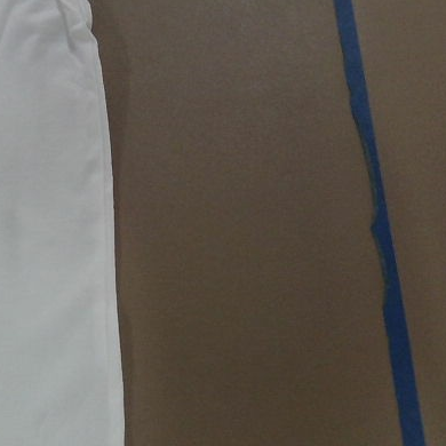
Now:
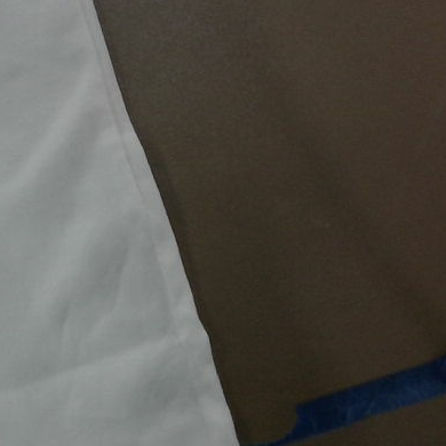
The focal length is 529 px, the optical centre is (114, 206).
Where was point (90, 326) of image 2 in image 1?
[57, 430]
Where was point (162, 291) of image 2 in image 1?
[106, 421]
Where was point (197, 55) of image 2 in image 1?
[172, 263]
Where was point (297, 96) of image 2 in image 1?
[231, 313]
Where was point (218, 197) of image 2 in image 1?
[159, 368]
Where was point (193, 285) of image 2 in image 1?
[127, 422]
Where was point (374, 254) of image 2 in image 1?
[247, 438]
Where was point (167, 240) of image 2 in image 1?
[118, 389]
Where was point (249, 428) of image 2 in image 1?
out of view
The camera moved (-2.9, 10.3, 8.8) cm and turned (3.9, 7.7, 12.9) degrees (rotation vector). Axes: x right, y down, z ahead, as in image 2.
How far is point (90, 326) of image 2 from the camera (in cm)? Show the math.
Same point in image 1: (57, 430)
Lens distortion: small
Without the rotation = (57, 430) rotated by (-3.9, -7.7, -12.9) degrees = (40, 494)
Disparity in y = 494 - 326 = 168 px
Pixels from centre = 494 - 206 = 288 px
Depth = (focal length * move down - pixels from centre * move ahead) / disparity = (529 * 10.3 - 288 * 8.8) / 168 = (5448.7 - 2534.4) / 168 = 2914.3 / 168 = 17.3 cm
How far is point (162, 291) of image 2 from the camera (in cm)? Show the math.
Same point in image 1: (106, 421)
Lens distortion: small
Without the rotation = (106, 421) rotated by (-3.9, -7.7, -12.9) degrees = (88, 469)
Disparity in y = 469 - 291 = 178 px
Pixels from centre = 469 - 206 = 263 px
Depth = (focal length * move down - pixels from centre * move ahead) / disparity = (529 * 10.3 - 263 * 8.8) / 178 = (5448.7 - 2314.4) / 178 = 3134.3 / 178 = 17.6 cm
